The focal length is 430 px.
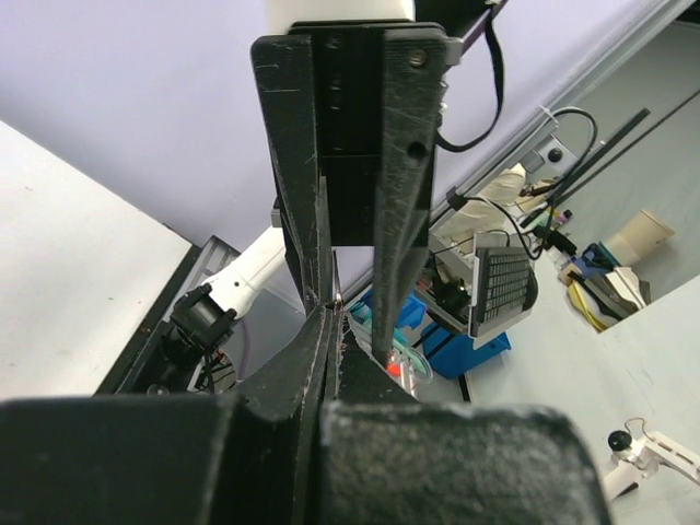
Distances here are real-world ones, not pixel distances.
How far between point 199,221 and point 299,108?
2.508 ft

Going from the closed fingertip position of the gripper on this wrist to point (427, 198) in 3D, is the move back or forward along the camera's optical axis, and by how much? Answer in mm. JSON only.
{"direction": "forward", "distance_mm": 38}

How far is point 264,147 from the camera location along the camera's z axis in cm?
77.7

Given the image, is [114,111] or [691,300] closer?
[114,111]

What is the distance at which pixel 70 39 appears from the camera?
69.3 centimetres

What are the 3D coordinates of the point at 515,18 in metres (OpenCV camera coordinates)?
(0.253, -0.375, 0.640)

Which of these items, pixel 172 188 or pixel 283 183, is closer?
pixel 283 183

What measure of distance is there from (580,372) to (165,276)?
7.637 ft

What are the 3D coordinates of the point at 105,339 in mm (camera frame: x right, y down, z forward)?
(-333, 99, 587)

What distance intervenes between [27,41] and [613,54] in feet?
3.054

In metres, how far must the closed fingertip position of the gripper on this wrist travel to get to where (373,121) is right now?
0.083

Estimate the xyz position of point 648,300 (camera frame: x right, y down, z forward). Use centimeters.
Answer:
(174.4, 19.1, 246.9)

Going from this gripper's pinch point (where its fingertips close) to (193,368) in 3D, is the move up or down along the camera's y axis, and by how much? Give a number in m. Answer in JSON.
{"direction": "down", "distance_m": 0.132}

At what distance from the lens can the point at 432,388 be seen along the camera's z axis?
8.862 feet

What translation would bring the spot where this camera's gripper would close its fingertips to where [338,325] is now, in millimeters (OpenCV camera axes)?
(2, 0, -25)

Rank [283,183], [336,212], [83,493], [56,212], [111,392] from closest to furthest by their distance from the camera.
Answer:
[83,493] → [283,183] → [336,212] → [111,392] → [56,212]

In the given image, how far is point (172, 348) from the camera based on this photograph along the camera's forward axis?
612mm

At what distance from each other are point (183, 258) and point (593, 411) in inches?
86.62

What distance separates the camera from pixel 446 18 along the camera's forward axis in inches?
8.55

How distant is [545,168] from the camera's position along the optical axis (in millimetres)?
737

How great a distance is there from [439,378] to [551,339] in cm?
74.7

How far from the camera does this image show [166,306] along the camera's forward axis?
695 millimetres

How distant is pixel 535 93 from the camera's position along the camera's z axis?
27.52 inches

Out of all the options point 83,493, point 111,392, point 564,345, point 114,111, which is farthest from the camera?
point 564,345

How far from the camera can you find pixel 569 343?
8.204 feet

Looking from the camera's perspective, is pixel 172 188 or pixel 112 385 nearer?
pixel 112 385

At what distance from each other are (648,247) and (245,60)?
2816 millimetres
